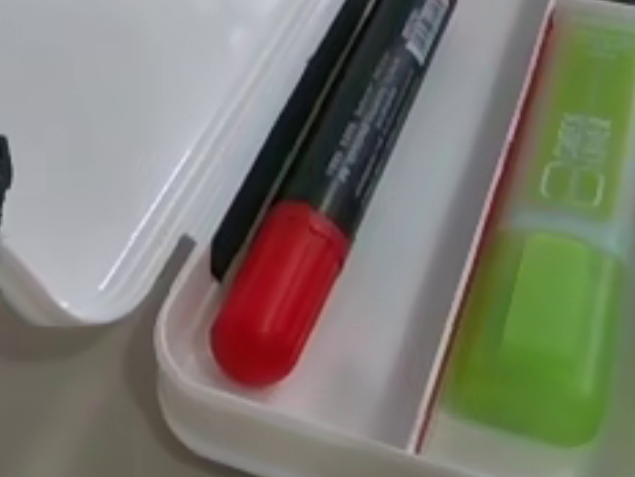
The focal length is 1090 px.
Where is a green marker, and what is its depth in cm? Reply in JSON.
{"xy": [537, 333], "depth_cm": 18.0}
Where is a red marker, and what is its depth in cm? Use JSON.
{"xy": [288, 272], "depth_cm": 19.2}
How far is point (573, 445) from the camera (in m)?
0.175
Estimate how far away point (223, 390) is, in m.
0.169
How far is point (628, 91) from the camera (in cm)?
23.2
